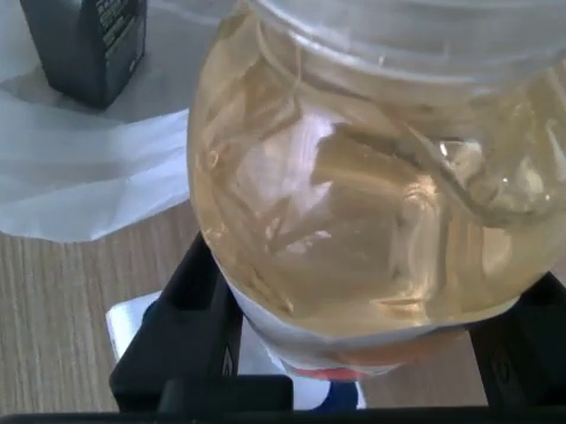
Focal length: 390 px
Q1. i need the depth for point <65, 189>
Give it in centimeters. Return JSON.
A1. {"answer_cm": 20.4}

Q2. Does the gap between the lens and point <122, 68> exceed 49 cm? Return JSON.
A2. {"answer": false}

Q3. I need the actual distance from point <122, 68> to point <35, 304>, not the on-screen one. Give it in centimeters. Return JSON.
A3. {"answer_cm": 14.6}

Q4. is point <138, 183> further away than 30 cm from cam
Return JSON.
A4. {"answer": false}

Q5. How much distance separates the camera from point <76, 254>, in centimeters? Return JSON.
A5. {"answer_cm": 23.2}

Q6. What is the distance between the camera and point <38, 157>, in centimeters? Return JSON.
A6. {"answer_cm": 22.2}

